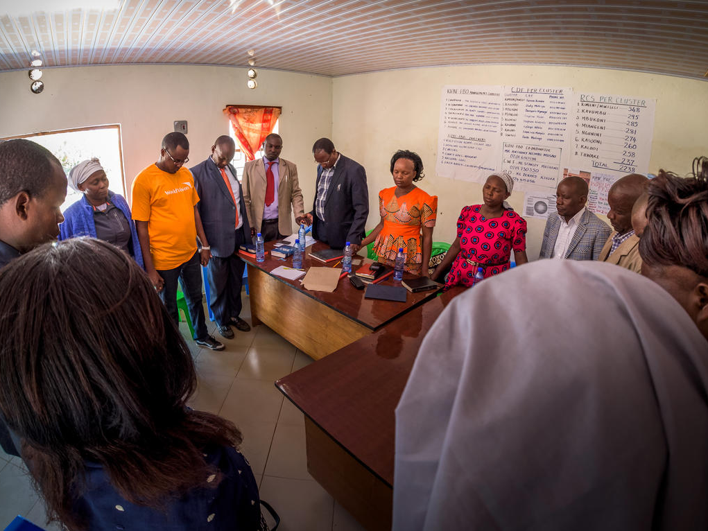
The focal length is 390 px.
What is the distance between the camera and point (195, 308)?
3686mm

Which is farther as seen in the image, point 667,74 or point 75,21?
point 667,74

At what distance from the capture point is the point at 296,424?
2854 mm

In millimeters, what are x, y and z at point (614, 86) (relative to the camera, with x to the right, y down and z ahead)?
(2447, -1680, 3618)

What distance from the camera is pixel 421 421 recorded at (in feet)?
1.72

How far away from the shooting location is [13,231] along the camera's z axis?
1403 millimetres

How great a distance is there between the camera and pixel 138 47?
3.45 meters

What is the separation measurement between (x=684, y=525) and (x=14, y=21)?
3174 mm

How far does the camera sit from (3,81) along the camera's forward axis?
3.48m

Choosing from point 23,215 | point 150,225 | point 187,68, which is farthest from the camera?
point 187,68

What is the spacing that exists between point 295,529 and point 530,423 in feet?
7.11

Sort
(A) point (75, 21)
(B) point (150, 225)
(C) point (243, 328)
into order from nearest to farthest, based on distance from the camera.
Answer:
(A) point (75, 21), (B) point (150, 225), (C) point (243, 328)

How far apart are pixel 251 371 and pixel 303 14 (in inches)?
110

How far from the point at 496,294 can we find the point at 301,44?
388 cm

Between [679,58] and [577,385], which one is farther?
[679,58]

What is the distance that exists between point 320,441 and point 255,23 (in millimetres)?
2865

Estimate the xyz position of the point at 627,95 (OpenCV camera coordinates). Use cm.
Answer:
(252, -157, 356)

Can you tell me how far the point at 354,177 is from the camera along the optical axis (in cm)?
420

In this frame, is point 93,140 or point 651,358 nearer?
point 651,358

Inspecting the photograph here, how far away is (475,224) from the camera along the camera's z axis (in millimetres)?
3196

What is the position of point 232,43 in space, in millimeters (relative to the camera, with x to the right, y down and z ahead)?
(-1105, -2029, 3591)

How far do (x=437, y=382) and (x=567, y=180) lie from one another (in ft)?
10.3

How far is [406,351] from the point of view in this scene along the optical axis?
2.16 metres
